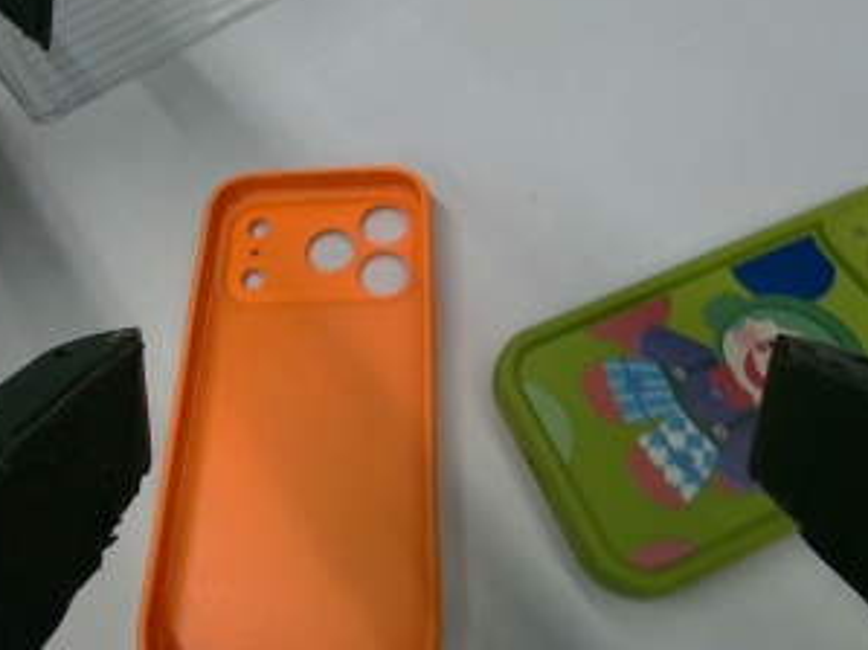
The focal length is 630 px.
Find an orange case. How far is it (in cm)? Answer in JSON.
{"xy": [294, 546], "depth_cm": 17.0}
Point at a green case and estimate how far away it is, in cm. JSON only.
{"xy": [628, 381], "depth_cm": 17.3}
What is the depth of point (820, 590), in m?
0.154
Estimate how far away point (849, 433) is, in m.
0.076
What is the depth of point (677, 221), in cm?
20.6
